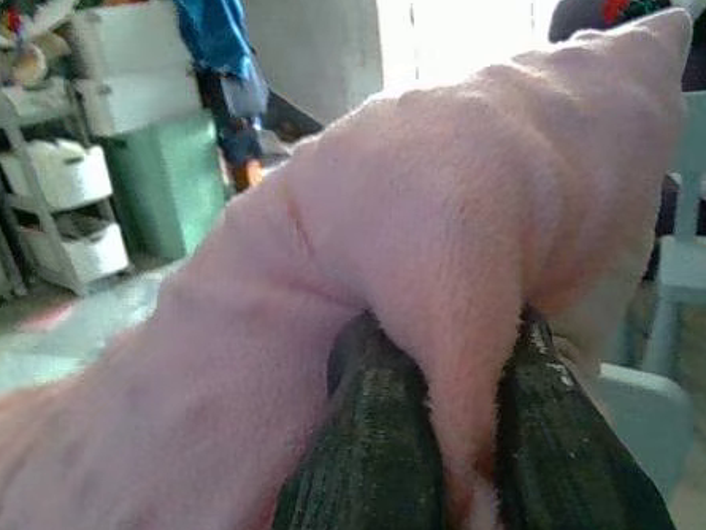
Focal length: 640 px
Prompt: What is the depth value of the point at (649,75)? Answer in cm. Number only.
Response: 13.4

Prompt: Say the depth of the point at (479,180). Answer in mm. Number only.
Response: 86

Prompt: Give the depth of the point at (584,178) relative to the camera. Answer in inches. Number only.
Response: 4.3

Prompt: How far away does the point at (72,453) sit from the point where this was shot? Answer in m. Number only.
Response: 0.118

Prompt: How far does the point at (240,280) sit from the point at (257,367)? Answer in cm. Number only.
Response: 1.8

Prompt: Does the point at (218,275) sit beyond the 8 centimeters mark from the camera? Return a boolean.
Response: True

